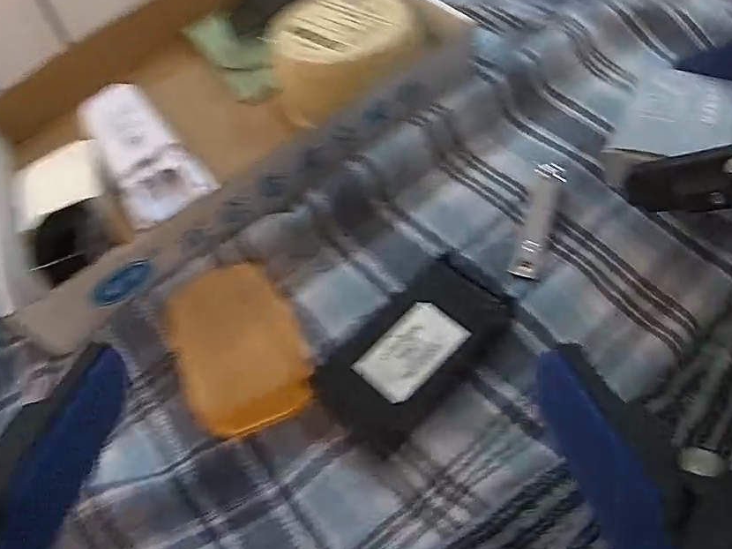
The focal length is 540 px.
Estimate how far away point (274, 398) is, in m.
0.166
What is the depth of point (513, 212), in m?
0.211
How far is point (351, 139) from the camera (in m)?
0.229
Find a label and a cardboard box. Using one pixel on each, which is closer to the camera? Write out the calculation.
Label: at (422, 338), depth ~ 16.6 cm
Cardboard box: at (144, 35), depth ~ 32.9 cm
Compare the depths: 16.6 < 32.9
Closer: label
